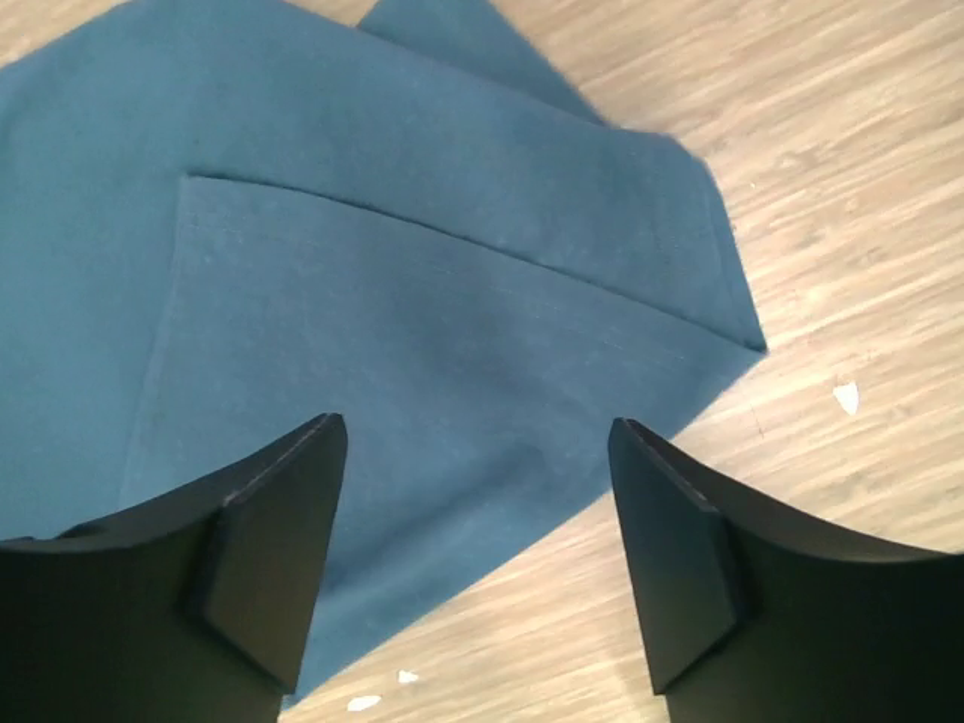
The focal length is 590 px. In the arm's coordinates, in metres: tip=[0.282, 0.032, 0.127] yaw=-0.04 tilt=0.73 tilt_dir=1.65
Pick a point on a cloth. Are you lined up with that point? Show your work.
Cloth: pixel (276, 214)
Going straight down, the gripper lands at: (505, 362)
Gap right in the picture ≈ -0.101 m
Gap up in the picture ≈ 0.064 m
Picture right, in the arm's axes = (cos(yaw), sin(yaw)) = (cos(-0.04), sin(-0.04)) = (0.999, -0.040)
Picture up, in the arm's axes = (-sin(yaw), cos(yaw)) = (0.040, 0.999)
Move = gap right * picture right + gap up * picture up = -0.101 * (0.999, -0.040) + 0.064 * (0.040, 0.999) = (-0.098, 0.068) m
Target = tip + move = (0.282, 0.032) + (-0.098, 0.068) = (0.184, 0.100) m
Distance to move = sqrt((-0.098)^2 + 0.068^2) = 0.119 m
Lined up (within 0.02 m)? 0.119 >= 0.02, so no
